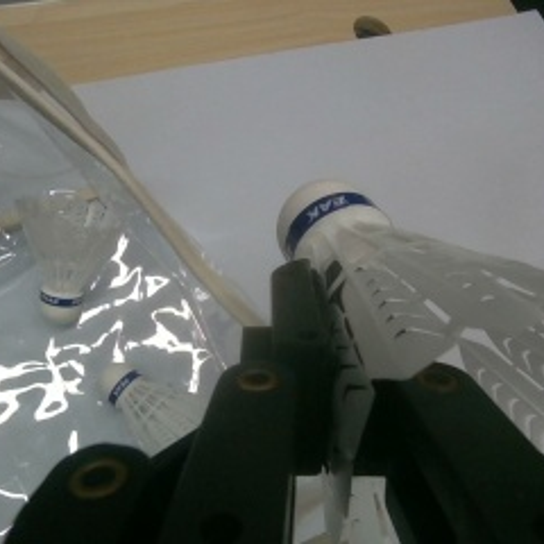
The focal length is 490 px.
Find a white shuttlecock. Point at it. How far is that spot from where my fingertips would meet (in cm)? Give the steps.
Where the fingertips would meet: pixel (315, 300), depth ≈ 11.2 cm
White shuttlecock: pixel (71, 225), depth ≈ 34.6 cm
Forward = object depth − fingertip depth = 34.6 − 11.2 = 23.4 cm
Right of the fingertips ≈ -15.0 cm
Down from the fingertips ≈ -3.9 cm
Distance = √(forward² + right² + down²) = √(23.4² + (-15.0)² + (-3.9)²) = 28.1 cm
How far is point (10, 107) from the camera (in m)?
0.36
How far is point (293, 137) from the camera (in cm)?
43.7
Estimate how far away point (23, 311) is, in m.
0.32
